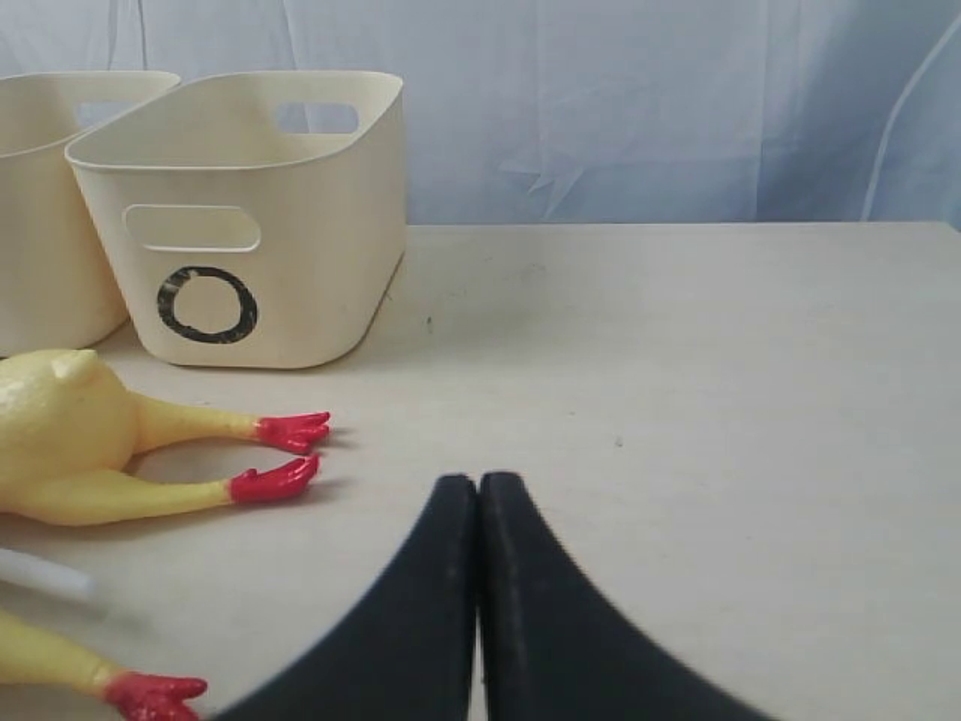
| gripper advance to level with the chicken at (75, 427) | 0.225 metres |
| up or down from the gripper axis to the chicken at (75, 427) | Down |
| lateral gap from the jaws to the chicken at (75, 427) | Left 0.193 metres |
